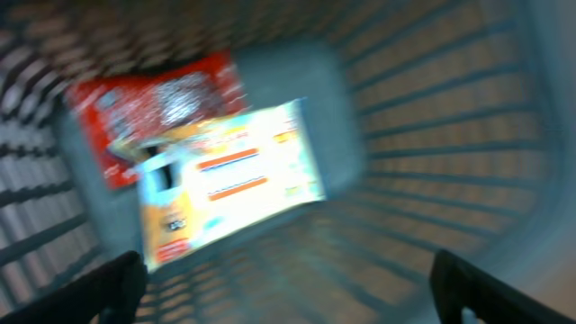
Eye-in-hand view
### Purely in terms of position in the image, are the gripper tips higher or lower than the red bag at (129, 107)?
Lower

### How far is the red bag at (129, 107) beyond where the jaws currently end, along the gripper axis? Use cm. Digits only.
22.0

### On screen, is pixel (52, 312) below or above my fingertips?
Below

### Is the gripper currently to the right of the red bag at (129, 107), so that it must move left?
Yep

